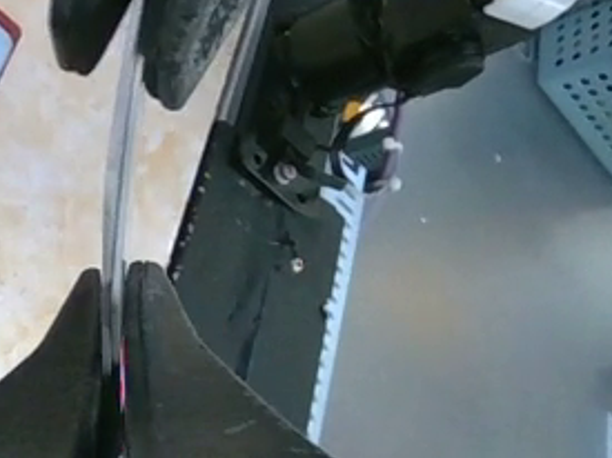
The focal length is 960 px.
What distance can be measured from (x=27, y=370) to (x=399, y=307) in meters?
0.560

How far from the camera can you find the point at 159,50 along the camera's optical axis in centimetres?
10.5

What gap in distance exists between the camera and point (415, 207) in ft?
2.279

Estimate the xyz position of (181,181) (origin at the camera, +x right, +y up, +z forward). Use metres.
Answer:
(-0.068, 0.026, 0.512)

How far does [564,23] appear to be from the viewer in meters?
0.923

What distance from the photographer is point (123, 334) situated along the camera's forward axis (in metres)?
0.114

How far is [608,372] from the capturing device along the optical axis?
2.917 ft

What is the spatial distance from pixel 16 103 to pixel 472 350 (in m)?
0.400

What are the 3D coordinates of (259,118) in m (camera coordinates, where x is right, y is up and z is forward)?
(-0.029, 0.065, 0.566)

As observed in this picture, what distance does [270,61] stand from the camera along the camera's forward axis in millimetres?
584

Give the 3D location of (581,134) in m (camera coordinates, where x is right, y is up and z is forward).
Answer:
(0.250, 0.090, 0.953)

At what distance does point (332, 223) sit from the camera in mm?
607

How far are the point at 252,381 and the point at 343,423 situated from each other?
82 mm

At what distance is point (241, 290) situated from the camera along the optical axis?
1.732ft

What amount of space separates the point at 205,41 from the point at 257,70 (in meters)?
0.470

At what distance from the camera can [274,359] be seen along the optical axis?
1.751 feet

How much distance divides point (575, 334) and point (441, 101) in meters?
0.234
